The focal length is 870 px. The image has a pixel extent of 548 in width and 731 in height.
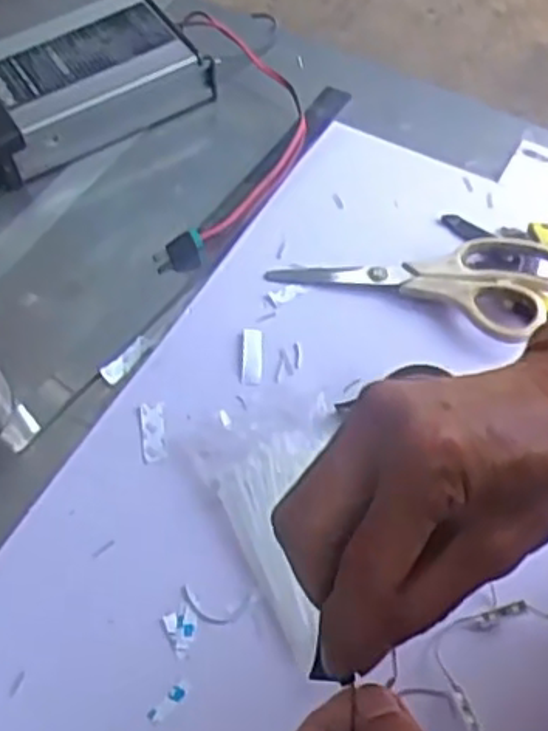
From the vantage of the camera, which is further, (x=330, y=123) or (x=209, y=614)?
(x=330, y=123)

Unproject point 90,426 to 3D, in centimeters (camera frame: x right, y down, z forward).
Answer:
(-11.2, 3.7, 53.9)

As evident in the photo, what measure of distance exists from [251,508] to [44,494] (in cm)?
12.4

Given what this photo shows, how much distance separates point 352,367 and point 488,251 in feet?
0.410

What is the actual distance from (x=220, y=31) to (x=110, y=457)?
37.8 centimetres

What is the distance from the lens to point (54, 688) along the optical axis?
1.483 ft

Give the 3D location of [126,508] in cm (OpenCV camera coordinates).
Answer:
(-8.4, 8.1, 50.5)

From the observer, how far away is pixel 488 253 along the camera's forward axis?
0.577 m

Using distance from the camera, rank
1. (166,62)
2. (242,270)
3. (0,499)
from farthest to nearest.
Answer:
1. (166,62)
2. (242,270)
3. (0,499)

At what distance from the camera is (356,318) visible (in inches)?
22.22

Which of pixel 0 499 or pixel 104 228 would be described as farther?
pixel 104 228

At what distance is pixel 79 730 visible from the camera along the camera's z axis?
1.446 ft

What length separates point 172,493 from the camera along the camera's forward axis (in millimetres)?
506

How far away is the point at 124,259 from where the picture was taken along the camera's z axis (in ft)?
2.008

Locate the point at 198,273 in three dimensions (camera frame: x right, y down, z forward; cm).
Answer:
(-5.1, -6.3, 59.6)

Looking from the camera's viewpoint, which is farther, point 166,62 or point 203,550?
point 166,62

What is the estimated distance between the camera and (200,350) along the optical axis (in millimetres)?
562

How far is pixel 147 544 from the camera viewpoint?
1.615ft

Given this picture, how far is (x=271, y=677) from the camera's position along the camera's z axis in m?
0.452

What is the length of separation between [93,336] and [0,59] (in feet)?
0.845

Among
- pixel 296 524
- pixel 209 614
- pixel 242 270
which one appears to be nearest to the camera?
pixel 296 524

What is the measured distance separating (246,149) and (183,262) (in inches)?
4.86

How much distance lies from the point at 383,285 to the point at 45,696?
12.31 inches
